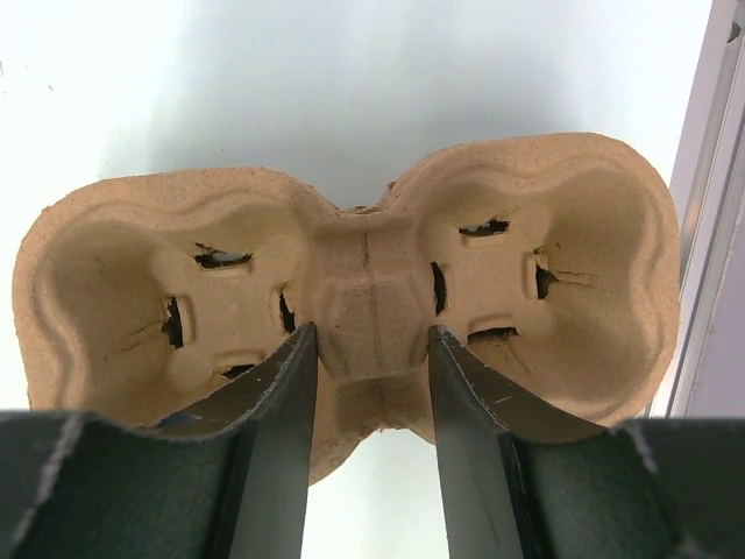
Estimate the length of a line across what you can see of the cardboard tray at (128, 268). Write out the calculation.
Real size ≈ 21.2 cm
Edge pixels: (20, 349), (677, 284)
Size in pixels = √((677 - 20)² + (349 - 284)²) = 660 px
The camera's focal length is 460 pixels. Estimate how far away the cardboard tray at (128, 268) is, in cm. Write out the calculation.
Depth = focal length · real size / size in pixels = 460 · 21.2 / 660 = 14.8 cm
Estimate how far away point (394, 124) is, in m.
0.20
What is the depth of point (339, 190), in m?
0.20
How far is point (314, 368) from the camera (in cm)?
13.0
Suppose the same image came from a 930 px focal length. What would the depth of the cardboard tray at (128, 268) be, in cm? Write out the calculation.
Depth = focal length · real size / size in pixels = 930 · 21.2 / 660 = 29.9 cm
